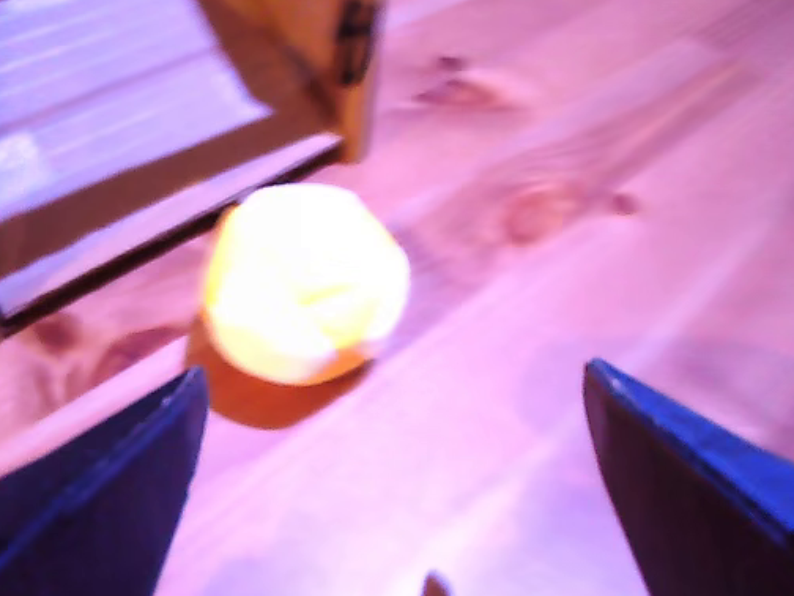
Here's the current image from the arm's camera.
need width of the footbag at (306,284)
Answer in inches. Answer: 2.2 inches.
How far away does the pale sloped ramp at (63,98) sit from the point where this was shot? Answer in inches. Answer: 10.4 inches.
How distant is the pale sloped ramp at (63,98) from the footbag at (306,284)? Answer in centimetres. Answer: 13.7 centimetres.
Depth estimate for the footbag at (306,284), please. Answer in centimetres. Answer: 18.9 centimetres.
